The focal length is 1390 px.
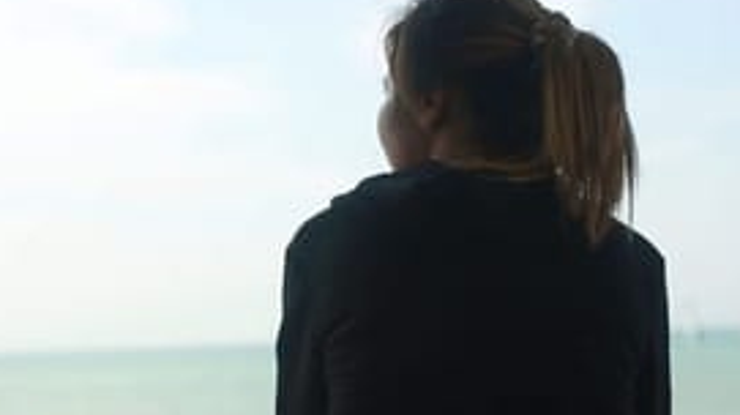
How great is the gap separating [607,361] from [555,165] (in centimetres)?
32

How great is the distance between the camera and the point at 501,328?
2.12m

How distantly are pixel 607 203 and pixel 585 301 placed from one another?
0.16 metres

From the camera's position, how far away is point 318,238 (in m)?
2.24

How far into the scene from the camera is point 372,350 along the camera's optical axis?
2.15m

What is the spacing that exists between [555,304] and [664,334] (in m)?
0.34

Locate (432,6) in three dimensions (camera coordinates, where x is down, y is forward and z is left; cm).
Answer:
(-32, 229, -10)

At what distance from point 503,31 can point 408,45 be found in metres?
0.16

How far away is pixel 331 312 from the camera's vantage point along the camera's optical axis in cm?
220

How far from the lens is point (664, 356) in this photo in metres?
2.38

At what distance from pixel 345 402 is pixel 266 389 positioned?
50050 millimetres

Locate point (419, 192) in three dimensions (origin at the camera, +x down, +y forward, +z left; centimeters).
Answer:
(-2, 217, -8)

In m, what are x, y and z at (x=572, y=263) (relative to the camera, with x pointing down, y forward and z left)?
(0.09, 2.19, -0.31)

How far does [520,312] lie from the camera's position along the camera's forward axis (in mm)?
2131

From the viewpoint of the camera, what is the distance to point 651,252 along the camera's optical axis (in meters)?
2.34

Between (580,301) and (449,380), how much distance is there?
0.25 m

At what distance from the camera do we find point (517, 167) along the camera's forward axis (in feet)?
7.27

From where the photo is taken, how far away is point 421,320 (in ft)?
6.96
